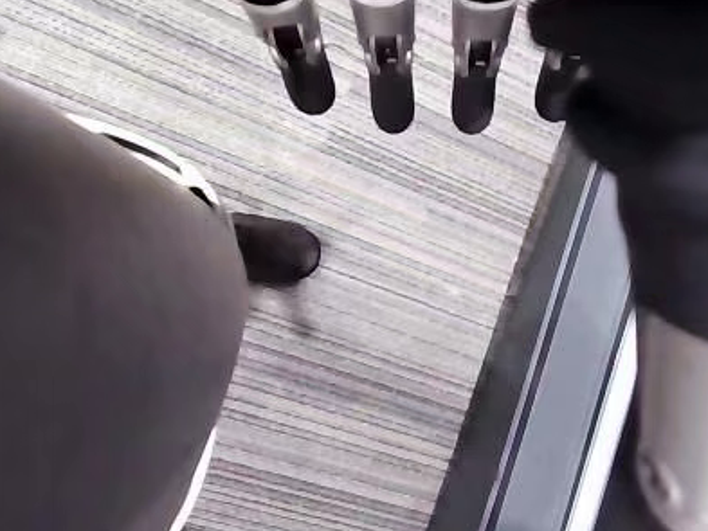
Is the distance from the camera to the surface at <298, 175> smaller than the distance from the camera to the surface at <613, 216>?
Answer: No.
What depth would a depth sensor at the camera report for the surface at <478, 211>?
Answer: It's roughly 60.7 cm from the lens.
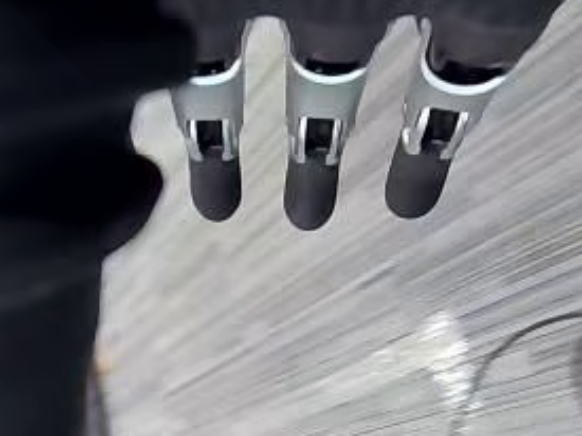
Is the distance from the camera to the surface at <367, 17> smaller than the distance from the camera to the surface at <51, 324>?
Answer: Yes.
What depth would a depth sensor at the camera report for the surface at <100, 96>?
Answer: It's roughly 7.8 cm from the lens.
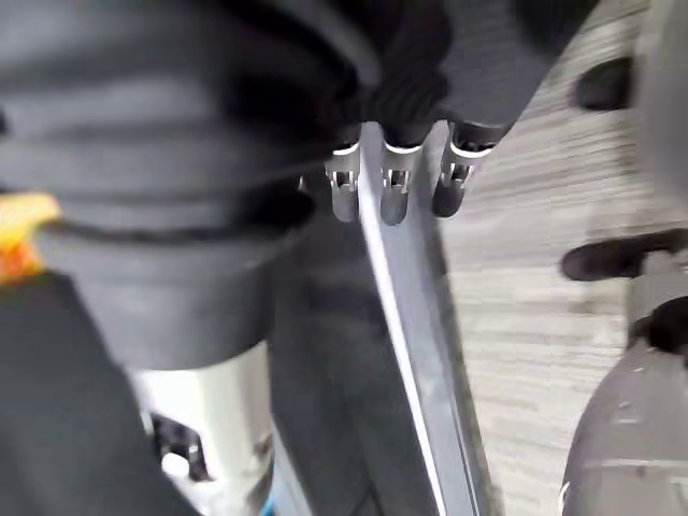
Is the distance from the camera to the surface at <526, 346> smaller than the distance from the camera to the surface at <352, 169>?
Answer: No.
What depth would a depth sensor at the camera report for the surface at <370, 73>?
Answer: It's roughly 6.1 cm from the lens.
